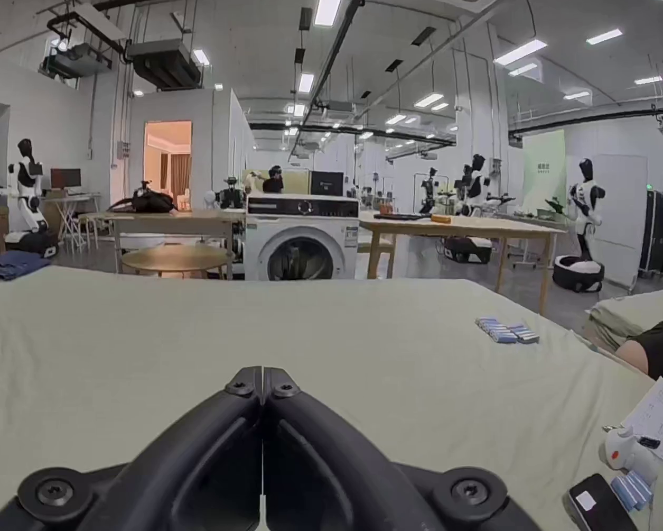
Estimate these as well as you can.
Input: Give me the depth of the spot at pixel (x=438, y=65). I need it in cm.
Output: Maybe 650.6 centimeters.
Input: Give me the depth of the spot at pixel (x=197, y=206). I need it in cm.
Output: Maybe 591.7 centimeters.
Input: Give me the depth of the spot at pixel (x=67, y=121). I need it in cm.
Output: Maybe 373.6 centimeters.
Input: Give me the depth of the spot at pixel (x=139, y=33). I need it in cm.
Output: Maybe 411.8 centimeters.
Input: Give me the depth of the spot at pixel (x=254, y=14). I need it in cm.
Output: Maybe 528.4 centimeters.
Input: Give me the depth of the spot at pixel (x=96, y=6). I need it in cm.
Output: Maybe 221.3 centimeters.
